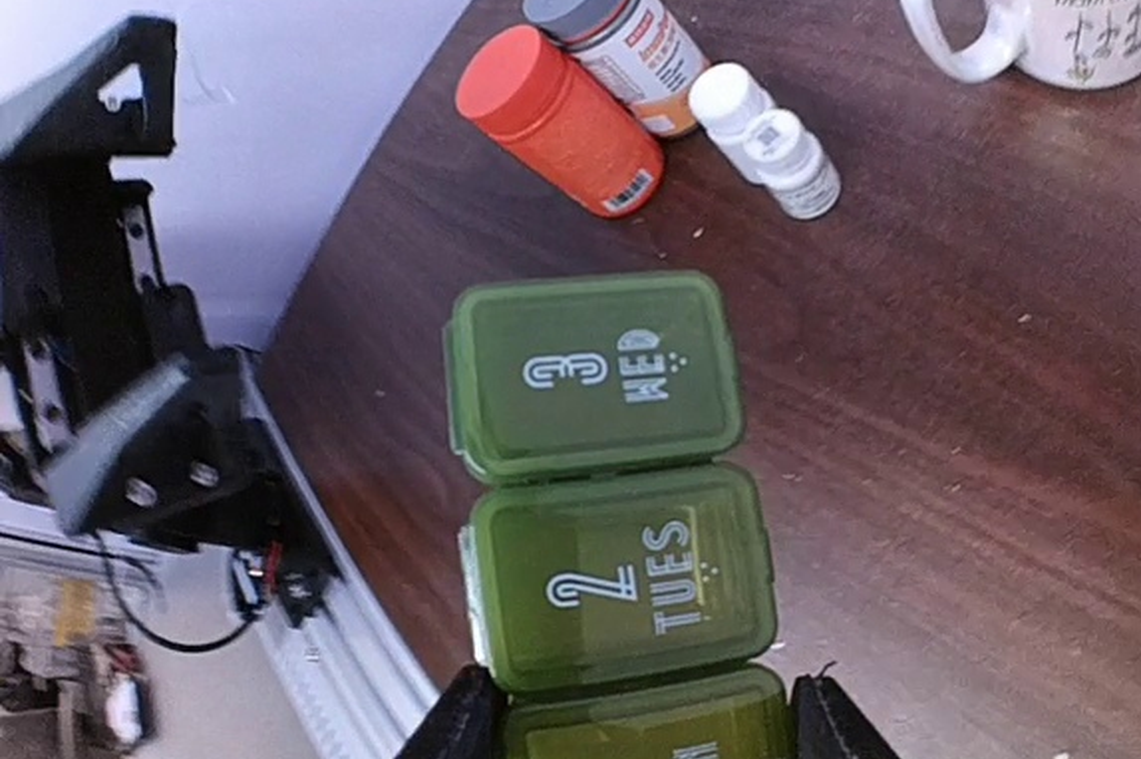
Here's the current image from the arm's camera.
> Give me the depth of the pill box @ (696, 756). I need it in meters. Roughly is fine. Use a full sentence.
The pill box @ (696, 756) lies at roughly 0.08 meters from the camera.
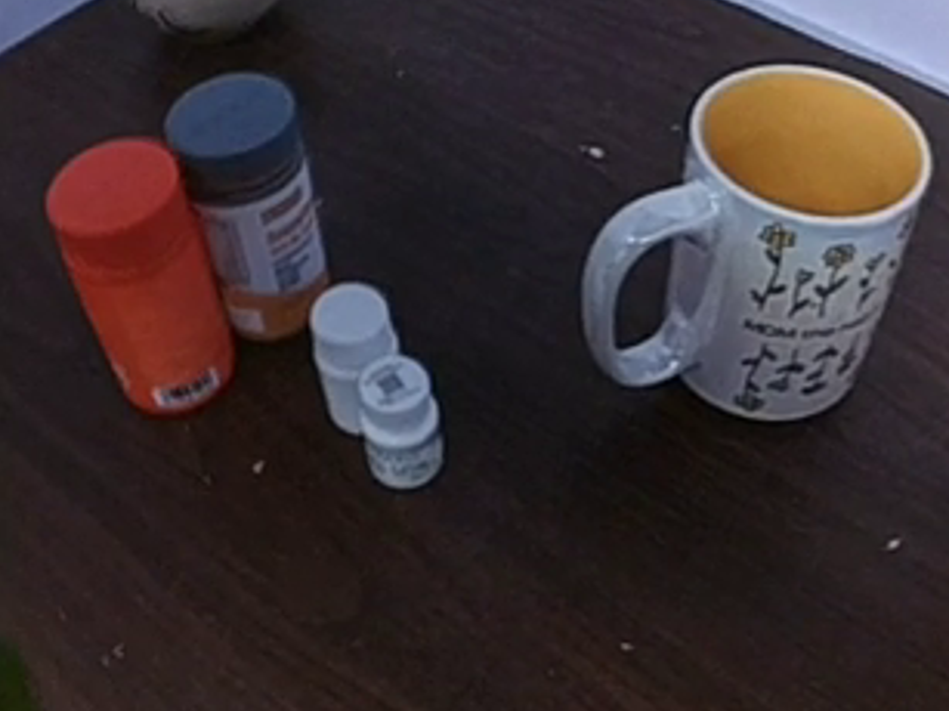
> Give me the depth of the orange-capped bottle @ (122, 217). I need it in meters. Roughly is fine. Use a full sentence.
The orange-capped bottle @ (122, 217) lies at roughly 0.34 meters from the camera.
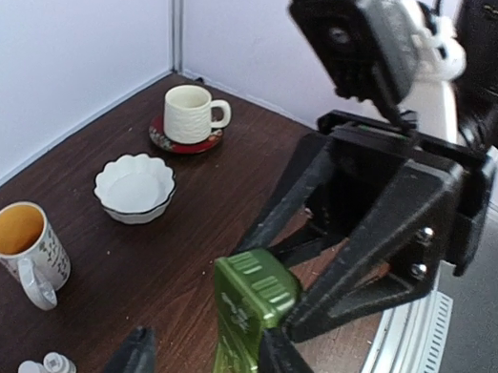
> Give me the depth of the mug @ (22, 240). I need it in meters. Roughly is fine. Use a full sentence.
The mug @ (22, 240) lies at roughly 0.40 meters from the camera.
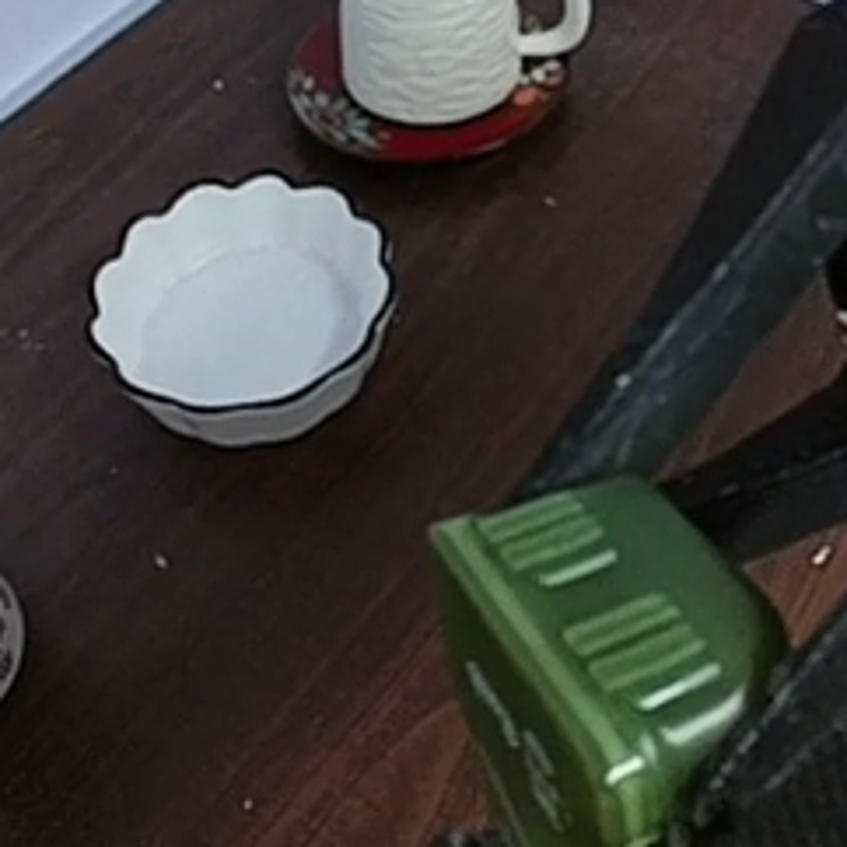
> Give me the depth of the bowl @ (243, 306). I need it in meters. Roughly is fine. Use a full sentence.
The bowl @ (243, 306) lies at roughly 0.54 meters from the camera.
